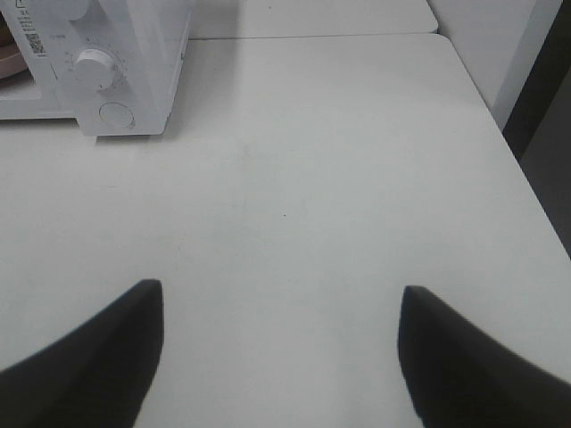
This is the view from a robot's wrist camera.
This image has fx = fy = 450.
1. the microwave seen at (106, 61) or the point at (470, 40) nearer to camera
The microwave seen at (106, 61)
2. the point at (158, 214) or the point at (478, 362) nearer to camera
The point at (478, 362)
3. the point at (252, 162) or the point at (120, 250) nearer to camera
The point at (120, 250)
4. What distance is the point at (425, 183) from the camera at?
Roughly 47 centimeters
